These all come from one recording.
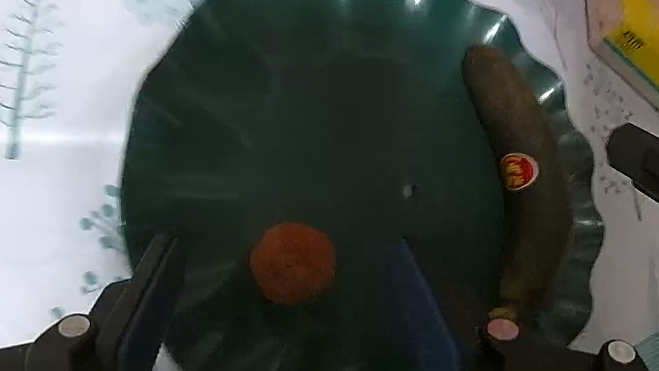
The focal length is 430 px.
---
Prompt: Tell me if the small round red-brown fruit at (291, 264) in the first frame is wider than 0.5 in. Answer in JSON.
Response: {"estimate": true}

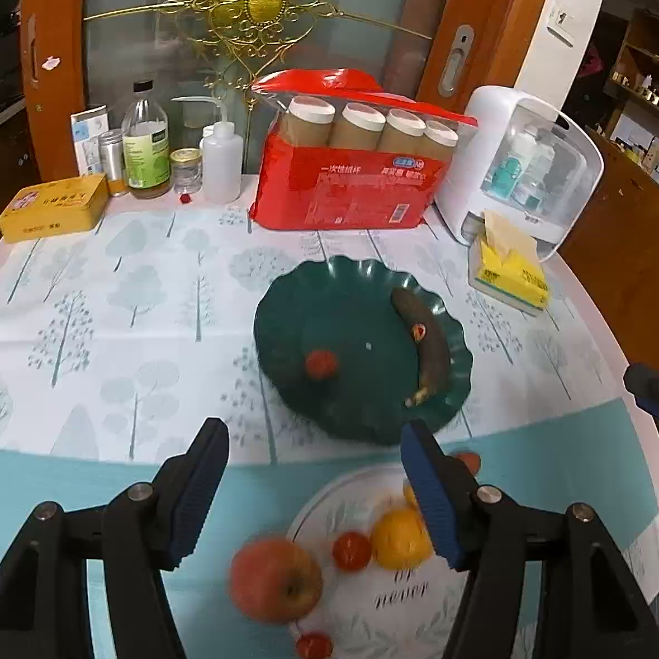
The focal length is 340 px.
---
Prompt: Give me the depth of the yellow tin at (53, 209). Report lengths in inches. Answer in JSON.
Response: {"estimate_in": 15}

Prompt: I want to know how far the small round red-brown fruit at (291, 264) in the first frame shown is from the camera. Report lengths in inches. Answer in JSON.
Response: {"estimate_in": 6}

